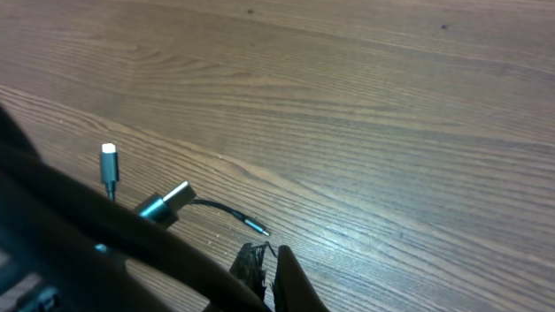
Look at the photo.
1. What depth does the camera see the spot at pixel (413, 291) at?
25.8 cm
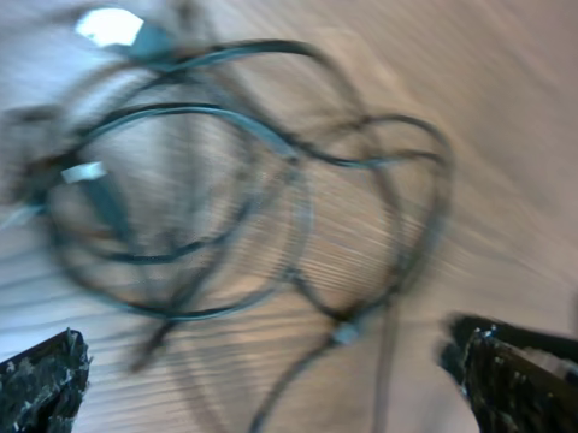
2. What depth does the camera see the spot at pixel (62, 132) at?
16.3 cm
